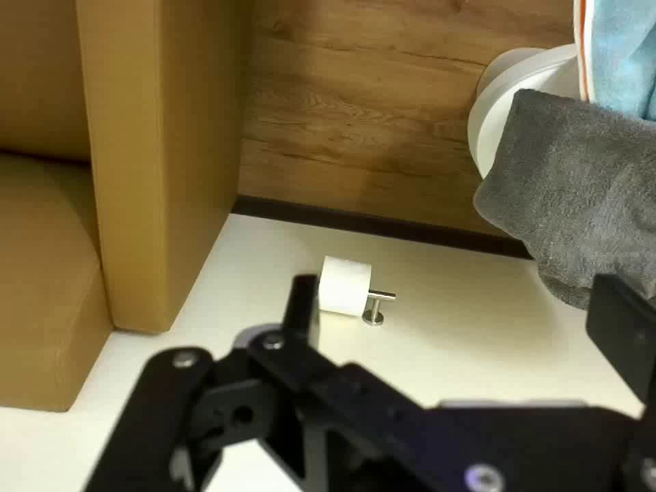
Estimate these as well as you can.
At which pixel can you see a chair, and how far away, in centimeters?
(128, 182), 76.5 cm
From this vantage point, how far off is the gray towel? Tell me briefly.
64.3 cm or so.
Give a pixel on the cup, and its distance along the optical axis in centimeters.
I'd need a view that shows the cup, and this one doesn't.
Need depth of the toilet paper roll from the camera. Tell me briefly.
It's roughly 104.5 cm from the lens.
